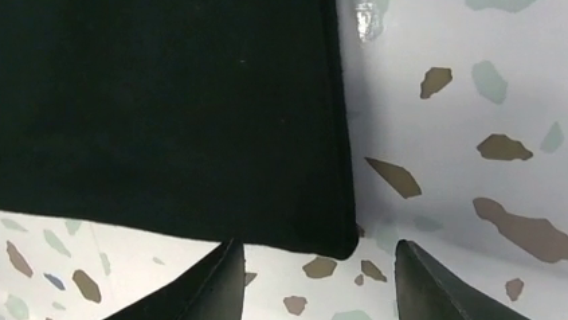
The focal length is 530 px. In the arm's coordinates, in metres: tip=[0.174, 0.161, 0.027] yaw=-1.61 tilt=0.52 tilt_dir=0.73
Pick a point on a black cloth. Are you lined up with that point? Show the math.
Black cloth: pixel (112, 27)
Spot straight below the gripper: (337, 223)
Offset right in the image ≈ -0.072 m
Offset up in the image ≈ 0.053 m
Image right, in the arm's axes = (cos(yaw), sin(yaw)) = (cos(-1.61), sin(-1.61)) = (-0.039, -0.999)
Image up, in the arm's axes = (-sin(yaw), cos(yaw)) = (0.999, -0.039)
Move = offset right × image right + offset up × image up = -0.072 × (-0.039, -0.999) + 0.053 × (0.999, -0.039) = (0.056, 0.070) m
New position = tip + move = (0.174, 0.161) + (0.056, 0.070) = (0.230, 0.231) m
Length of the move = √(0.056² + 0.070²) = 0.090 m
Lined up (within 0.02 m)? 0.090 ≥ 0.02, so no
